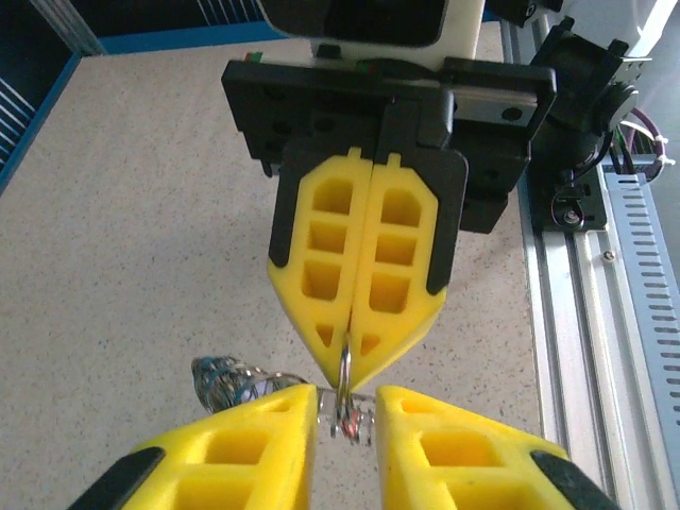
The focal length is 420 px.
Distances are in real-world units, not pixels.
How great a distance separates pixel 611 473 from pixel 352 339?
1.089 ft

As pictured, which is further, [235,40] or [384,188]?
[235,40]

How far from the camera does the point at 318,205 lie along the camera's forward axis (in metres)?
0.118

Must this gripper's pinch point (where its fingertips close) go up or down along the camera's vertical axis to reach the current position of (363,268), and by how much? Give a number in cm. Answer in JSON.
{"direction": "up", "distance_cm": 3.0}

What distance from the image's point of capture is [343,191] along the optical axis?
117 millimetres

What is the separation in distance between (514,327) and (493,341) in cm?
2.4

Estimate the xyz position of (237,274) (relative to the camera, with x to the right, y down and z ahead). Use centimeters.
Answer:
(-11.5, 2.3, 46.4)

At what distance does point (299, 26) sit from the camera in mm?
105

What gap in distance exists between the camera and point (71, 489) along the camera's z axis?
0.385 meters

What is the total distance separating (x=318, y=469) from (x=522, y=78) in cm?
34.3

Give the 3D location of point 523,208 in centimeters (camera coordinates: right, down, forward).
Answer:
(19.7, -4.9, 44.2)

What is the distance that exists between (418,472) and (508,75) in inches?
4.48

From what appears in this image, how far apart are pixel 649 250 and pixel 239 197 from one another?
1.465 ft

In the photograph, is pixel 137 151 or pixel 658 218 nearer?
pixel 658 218

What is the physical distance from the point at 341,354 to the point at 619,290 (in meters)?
0.378

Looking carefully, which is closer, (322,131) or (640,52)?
(322,131)

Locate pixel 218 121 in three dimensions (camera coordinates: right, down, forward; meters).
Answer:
(-0.173, -0.189, 0.588)

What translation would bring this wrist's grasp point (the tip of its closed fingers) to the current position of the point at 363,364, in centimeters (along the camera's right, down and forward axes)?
(0.5, -0.5, 1.8)

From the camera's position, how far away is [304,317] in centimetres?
11.3

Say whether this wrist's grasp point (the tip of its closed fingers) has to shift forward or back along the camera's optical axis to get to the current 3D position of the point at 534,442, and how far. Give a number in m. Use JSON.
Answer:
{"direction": "back", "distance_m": 0.027}

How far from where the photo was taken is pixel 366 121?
123 millimetres

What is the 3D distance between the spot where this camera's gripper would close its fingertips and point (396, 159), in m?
0.065

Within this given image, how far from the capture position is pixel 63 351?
45.6cm

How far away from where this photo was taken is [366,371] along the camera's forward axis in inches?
4.36

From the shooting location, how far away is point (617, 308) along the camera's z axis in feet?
1.234

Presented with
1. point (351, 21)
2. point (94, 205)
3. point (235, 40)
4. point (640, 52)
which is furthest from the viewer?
point (235, 40)

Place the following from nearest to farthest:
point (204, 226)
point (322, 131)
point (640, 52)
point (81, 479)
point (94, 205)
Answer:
point (322, 131)
point (640, 52)
point (81, 479)
point (204, 226)
point (94, 205)
